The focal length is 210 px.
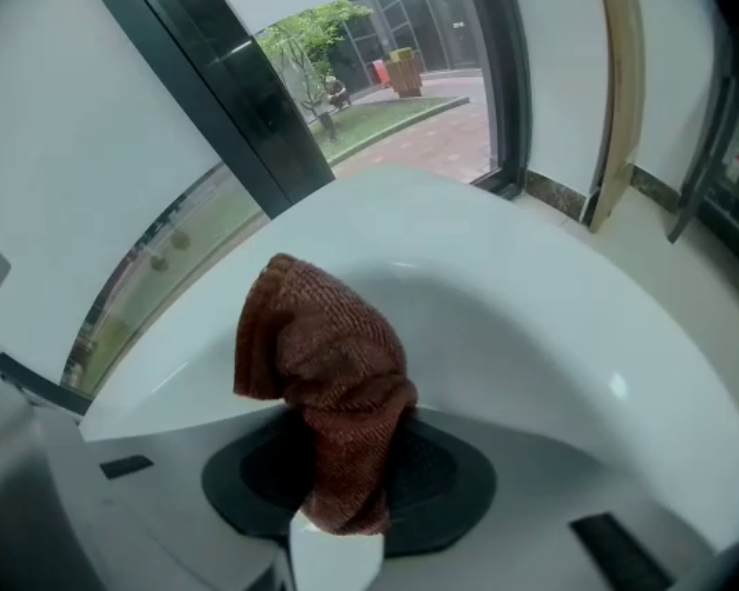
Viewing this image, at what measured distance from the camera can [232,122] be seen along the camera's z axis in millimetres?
304

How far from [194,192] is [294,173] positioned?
26.0 centimetres

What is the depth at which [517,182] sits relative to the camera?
2.474 feet

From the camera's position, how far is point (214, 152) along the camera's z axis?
1.144ft

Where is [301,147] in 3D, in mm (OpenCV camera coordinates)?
(-151, -345, 409)

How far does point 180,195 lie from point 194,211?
56 millimetres

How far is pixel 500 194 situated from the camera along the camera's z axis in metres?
0.778

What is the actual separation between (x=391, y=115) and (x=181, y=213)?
2.393 meters

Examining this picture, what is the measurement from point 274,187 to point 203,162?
0.183 m

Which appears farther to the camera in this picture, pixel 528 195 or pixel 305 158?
pixel 528 195

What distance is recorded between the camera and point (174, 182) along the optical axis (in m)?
0.339

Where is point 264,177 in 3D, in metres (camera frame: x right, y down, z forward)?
(-0.242, -0.280, 0.417)

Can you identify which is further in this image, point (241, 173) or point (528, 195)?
point (528, 195)

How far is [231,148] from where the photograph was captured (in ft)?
1.117

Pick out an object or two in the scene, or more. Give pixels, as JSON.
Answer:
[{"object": "red-brown cloth", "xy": [325, 362]}]

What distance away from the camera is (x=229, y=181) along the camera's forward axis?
1.359 feet

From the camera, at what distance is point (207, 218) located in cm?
44.5
